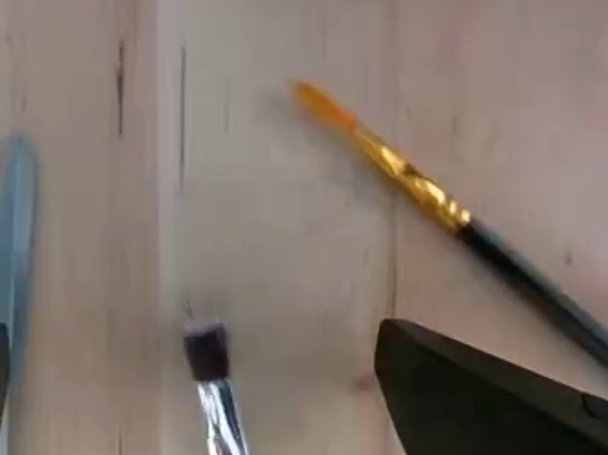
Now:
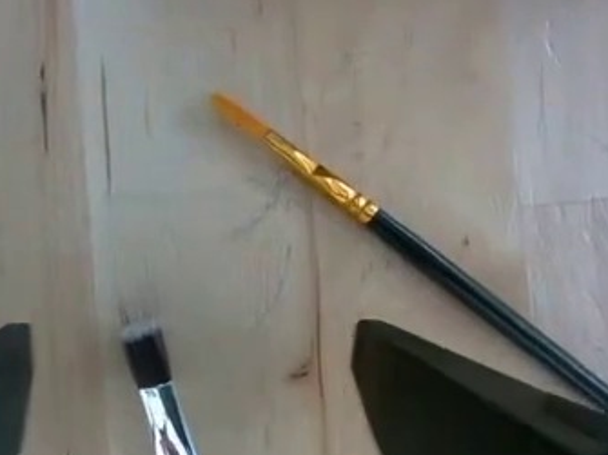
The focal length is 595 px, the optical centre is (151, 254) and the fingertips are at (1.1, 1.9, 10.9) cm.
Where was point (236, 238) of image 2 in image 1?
[310, 235]
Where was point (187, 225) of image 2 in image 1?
[260, 219]
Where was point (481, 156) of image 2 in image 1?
[599, 165]
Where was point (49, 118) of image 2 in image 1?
[125, 101]
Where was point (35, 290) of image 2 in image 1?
[99, 276]
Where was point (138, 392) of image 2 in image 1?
[196, 386]
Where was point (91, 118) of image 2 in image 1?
[168, 102]
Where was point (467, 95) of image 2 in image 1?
[589, 95]
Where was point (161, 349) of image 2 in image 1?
[222, 346]
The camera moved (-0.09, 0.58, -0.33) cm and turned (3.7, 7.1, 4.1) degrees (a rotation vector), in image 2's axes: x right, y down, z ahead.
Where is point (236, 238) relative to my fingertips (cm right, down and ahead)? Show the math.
Match in image 1: (310, 235)
Lens distortion: small
Without the rotation = (310, 235) rotated by (-3.7, -7.1, -4.1) degrees = (233, 265)
Shift in y = 265 - 238 = 27 px
Pixels from centre = 265 - 254 = 11 px
Depth = (focal length * move down - pixels from centre * move ahead) / shift = (595 * 0.58 - 11 * (-0.33)) / 27 = (345.1 - (-3.63)) / 27 = 348.73 / 27 = 12.9 cm
Right of the camera = (x - centre x) * depth / focal length = (236 - 151) * 12.9 / 595 = 1.8 cm
Down from the camera = (y - centre y) * depth / focal length = (238 - 254) * 12.9 / 595 = -0.3 cm
From the fingertips = (right, down, depth) - fingertips = (1.8, -0.3, 12.9) - (1.1, 1.9, 10.9) = (0.7, -2.2, 2.0) cm
Between the fingers? no
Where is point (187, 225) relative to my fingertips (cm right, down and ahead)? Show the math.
Match in image 1: (260, 219)
Lens distortion: small
Without the rotation = (260, 219) rotated by (-3.7, -7.1, -4.1) degrees = (184, 253)
Shift in y = 253 - 225 = 28 px
Pixels from centre = 253 - 254 = -1 px
Depth = (focal length * move down - pixels from centre * move ahead) / shift = (595 * 0.58 - (-1) * (-0.33)) / 28 = (345.1 - 0.33) / 28 = 344.77 / 28 = 12.3 cm
Right of the camera = (x - centre x) * depth / focal length = (187 - 151) * 12.3 / 595 = 0.7 cm
Down from the camera = (y - centre y) * depth / focal length = (225 - 254) * 12.3 / 595 = -0.6 cm
From the fingertips = (right, down, depth) - fingertips = (0.7, -0.6, 12.3) - (1.1, 1.9, 10.9) = (-0.4, -2.5, 1.4) cm
Between the fingers? no
